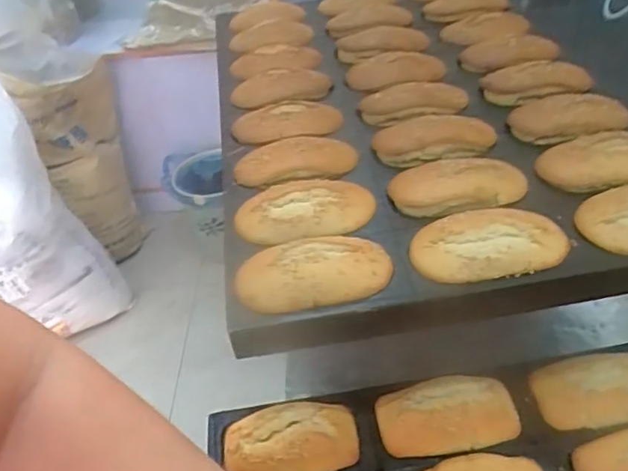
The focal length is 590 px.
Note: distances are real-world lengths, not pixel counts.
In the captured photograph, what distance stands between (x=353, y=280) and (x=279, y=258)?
5.7 centimetres

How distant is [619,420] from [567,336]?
5.23 inches

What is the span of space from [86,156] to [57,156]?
99 millimetres

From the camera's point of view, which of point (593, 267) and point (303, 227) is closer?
point (593, 267)

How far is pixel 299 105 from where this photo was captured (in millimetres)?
600

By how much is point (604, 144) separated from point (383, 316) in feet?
0.78

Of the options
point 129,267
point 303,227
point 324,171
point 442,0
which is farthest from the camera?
point 129,267

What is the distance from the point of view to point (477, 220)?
0.43 metres

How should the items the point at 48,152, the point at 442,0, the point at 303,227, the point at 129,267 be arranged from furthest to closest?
the point at 129,267 → the point at 48,152 → the point at 442,0 → the point at 303,227

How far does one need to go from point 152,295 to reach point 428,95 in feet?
5.90

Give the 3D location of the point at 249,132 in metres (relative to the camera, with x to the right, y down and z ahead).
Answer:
(-0.066, -0.104, 0.599)

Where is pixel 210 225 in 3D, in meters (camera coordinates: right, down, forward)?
(-0.340, -0.034, 1.934)

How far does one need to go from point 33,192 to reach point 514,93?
1.45m

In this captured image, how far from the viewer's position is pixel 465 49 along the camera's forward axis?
65.7cm

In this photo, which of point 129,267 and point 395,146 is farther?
point 129,267

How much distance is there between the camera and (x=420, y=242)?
437mm

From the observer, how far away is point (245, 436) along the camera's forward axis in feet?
1.55

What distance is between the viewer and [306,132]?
1.935 feet

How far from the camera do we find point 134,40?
193.5cm

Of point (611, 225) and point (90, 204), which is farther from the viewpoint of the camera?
point (90, 204)

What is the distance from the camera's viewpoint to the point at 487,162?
1.604 ft

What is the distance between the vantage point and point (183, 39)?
1.89 metres

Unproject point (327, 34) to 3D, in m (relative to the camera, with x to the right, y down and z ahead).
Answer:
(0.018, -0.270, 0.792)
